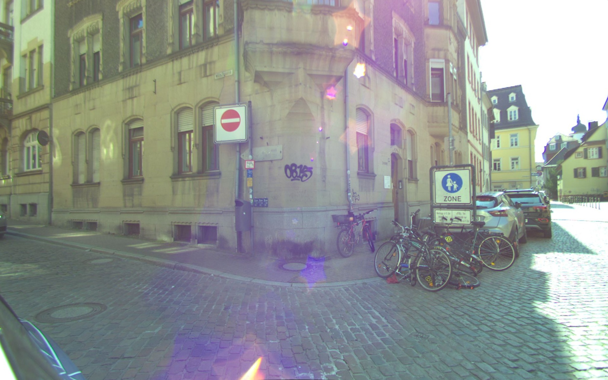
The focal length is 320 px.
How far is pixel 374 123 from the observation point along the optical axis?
977cm

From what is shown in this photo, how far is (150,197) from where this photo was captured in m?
9.50

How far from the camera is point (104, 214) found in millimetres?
10653

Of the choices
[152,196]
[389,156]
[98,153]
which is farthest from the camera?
[98,153]

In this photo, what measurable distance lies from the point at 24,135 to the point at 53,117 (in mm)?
2946

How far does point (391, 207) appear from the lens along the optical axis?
10.4 meters

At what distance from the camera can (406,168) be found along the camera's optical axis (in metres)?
11.9

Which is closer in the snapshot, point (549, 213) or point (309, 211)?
point (309, 211)

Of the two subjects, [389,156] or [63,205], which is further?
[63,205]

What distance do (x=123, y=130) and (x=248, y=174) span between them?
224 inches

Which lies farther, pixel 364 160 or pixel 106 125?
pixel 106 125

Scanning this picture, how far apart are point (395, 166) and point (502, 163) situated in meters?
35.9

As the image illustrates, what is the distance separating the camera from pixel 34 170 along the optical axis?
13989 mm

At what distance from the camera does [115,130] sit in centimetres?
1048

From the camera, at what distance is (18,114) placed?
554 inches

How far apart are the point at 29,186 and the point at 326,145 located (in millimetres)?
13670

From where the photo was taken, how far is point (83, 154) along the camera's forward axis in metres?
11.9

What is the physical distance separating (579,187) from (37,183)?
6528 centimetres

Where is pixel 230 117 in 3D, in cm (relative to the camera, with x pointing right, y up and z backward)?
(-167, 168, -760)

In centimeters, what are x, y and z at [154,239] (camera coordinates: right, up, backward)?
(-429, -145, -935)

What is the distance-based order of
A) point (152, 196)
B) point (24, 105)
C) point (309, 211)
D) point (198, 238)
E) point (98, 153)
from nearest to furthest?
point (309, 211) < point (198, 238) < point (152, 196) < point (98, 153) < point (24, 105)

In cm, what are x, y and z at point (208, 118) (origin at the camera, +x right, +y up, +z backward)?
(-238, 178, -827)

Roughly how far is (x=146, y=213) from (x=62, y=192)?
5353mm
